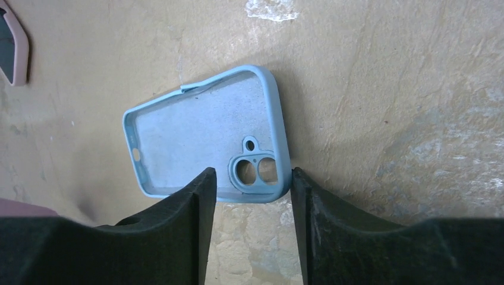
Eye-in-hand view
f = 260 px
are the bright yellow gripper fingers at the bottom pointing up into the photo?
yes, but they're black, not yellow
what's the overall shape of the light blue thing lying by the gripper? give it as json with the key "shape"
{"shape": "rounded rectangle"}
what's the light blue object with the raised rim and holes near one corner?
it's a phone case.
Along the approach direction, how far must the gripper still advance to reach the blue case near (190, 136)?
4.2 cm.
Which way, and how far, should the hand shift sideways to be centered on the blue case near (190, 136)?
Left 4.7 cm.
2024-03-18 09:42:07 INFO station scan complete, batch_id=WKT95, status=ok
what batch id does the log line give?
the batch id is WKT95.
